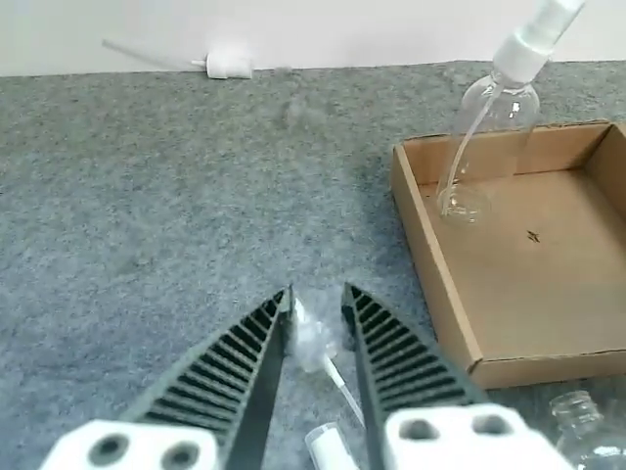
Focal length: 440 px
what is distance of the cardboard box near column 528, row 255 to the camera
In centimetres, please.
Answer:
Approximately 28.2 centimeters
Order the point at column 599, row 224 and the point at column 167, row 436 by distance to the camera: which is closest?
Answer:
The point at column 167, row 436
the point at column 129, row 113 further than 30 centimeters from cam
Answer:
Yes
Give the depth of the point at column 203, row 63 relative to the camera. In centimetres, please.
Answer:
Approximately 41.4 centimeters
Estimate the distance between the camera and the point at column 515, row 33. In centimetres, please.
Answer:
Approximately 21.7 centimeters
From the camera's point of view, is the point at column 589, row 114 or the point at column 218, row 362 farther away?
Answer:
The point at column 589, row 114
